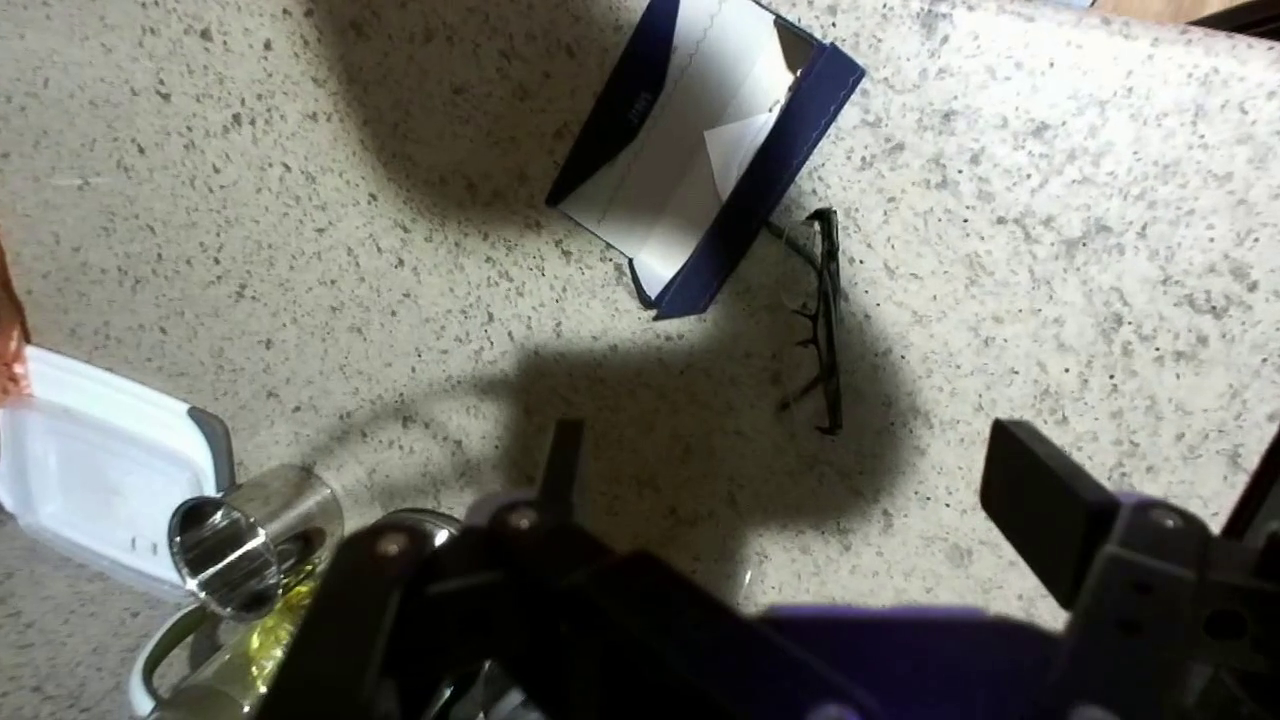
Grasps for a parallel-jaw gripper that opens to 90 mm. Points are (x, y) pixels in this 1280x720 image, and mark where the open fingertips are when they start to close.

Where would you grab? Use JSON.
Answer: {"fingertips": [[721, 149], [793, 221]]}

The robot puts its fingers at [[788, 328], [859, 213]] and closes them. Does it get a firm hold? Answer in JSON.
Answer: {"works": true}

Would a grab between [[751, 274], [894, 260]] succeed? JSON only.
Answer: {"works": false, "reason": "slips"}

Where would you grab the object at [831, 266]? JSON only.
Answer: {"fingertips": [[789, 327], [850, 196]]}

